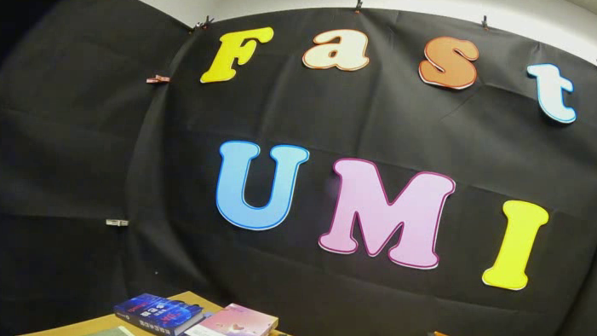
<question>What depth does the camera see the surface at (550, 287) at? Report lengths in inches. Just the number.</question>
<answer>20.4</answer>
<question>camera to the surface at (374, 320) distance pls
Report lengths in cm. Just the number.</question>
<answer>68.7</answer>
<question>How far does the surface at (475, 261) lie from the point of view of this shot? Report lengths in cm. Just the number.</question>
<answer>63.1</answer>
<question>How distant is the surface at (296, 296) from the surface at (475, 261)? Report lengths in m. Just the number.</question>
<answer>0.566</answer>
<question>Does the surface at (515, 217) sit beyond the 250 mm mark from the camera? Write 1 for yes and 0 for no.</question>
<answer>1</answer>
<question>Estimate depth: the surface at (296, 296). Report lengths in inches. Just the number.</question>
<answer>31.2</answer>
